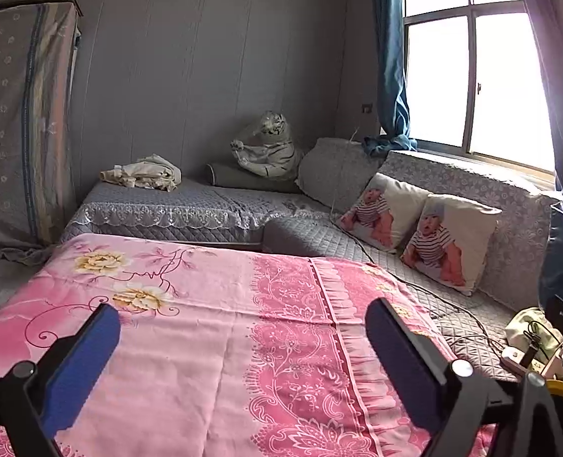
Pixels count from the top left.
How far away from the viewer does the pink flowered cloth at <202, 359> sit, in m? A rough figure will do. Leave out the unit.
0.4
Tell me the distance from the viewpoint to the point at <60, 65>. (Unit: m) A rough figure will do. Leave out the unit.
1.3
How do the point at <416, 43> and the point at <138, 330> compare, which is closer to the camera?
point at <138, 330>
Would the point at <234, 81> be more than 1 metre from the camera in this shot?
Yes.
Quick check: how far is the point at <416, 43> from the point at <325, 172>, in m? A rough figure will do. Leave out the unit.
1.3
